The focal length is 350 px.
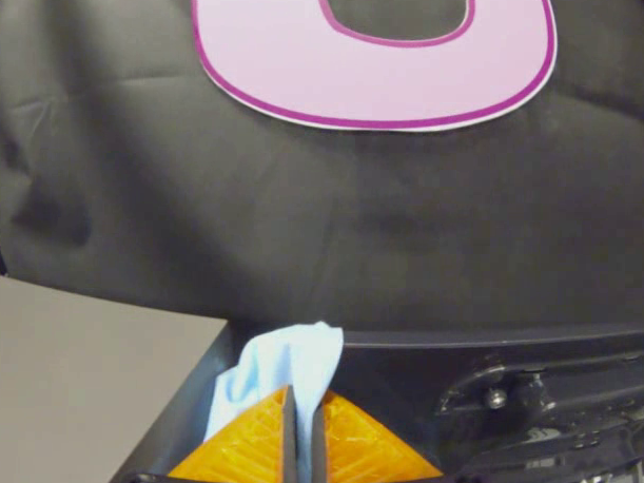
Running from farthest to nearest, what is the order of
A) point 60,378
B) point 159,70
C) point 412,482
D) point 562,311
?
point 562,311 > point 159,70 > point 60,378 > point 412,482

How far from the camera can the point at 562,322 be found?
0.266 meters

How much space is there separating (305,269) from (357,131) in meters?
0.130

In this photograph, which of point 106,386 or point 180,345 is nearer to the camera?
point 106,386

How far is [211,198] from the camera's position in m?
0.263

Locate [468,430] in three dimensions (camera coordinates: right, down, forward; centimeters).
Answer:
(8.0, 11.5, 14.7)

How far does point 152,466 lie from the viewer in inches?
3.18

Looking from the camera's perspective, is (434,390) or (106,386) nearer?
(106,386)

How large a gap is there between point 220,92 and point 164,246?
0.157 meters

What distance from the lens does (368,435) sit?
9.6 centimetres

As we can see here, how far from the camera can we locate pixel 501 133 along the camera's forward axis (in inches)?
8.34

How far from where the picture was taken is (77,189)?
0.268 metres

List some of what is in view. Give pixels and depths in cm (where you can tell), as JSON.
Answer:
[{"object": "flat grey desk", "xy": [31, 383]}, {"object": "washing machine", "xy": [579, 414], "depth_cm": 11.3}, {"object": "light blue cloth", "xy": [287, 367]}]

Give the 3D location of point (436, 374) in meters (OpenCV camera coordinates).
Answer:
(0.051, 0.066, 0.134)

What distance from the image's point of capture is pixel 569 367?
124mm

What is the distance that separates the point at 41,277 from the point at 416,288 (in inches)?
16.26

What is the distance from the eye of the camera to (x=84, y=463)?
6.5 centimetres

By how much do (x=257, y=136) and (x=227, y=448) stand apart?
22.4 cm
